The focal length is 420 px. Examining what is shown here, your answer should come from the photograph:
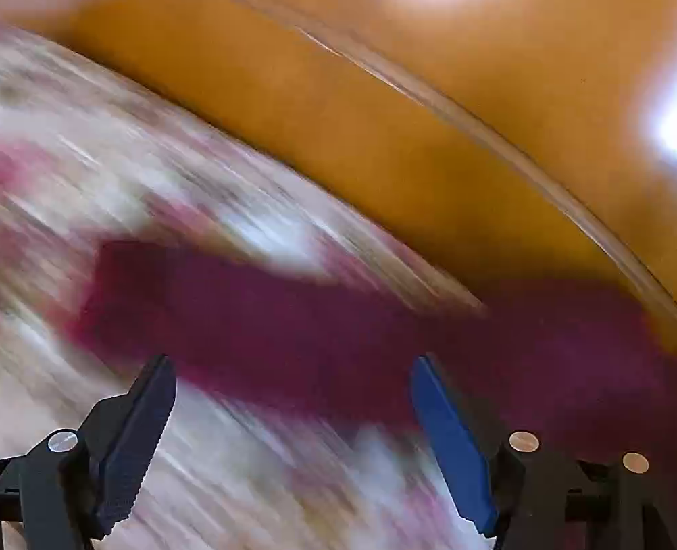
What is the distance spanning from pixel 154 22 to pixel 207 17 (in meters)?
0.078

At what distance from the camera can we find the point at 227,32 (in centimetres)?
40.9

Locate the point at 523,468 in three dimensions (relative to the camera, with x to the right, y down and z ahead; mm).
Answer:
(37, 38, 70)

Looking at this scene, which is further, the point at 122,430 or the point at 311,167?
the point at 311,167

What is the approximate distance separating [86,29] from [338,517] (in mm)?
628

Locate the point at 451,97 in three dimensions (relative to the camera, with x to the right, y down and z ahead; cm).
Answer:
(12.4, -18.5, 40.2)

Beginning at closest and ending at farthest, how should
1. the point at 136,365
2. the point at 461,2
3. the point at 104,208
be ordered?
1. the point at 136,365
2. the point at 104,208
3. the point at 461,2

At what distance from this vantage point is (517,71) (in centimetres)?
36.4

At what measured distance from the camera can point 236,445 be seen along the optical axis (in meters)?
0.213

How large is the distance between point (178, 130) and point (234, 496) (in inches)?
12.89

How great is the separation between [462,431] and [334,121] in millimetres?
416

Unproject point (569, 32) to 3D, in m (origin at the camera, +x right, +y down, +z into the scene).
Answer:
(0.242, -0.237, 0.322)

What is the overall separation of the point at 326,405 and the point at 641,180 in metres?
0.441

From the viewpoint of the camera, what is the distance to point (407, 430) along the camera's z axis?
0.277 meters

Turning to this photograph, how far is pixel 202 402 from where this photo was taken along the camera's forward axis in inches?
8.67

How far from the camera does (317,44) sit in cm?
40.0

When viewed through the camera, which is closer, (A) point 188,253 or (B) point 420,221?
(A) point 188,253

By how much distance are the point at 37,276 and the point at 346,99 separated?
35.4cm

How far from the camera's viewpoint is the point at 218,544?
0.171m

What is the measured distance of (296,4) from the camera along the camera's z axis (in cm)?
38.1

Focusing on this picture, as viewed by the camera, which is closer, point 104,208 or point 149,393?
point 149,393

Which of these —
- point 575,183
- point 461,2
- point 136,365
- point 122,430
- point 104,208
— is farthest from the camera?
point 575,183

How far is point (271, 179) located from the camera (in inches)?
15.14
